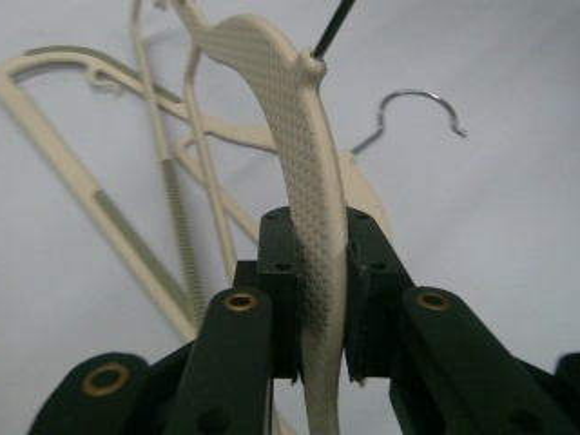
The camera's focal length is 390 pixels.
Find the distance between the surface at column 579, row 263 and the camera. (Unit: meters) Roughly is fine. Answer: I'd say 0.20 meters.
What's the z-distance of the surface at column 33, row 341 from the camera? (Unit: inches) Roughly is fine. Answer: 7 inches or so.
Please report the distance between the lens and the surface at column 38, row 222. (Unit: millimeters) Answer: It's roughly 208 millimeters from the lens.
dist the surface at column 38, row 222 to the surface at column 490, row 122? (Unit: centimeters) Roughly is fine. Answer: Around 27 centimeters.
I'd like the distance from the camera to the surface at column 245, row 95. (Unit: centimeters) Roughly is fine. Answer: Close to 26 centimeters.
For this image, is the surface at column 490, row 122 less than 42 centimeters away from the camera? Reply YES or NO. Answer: YES
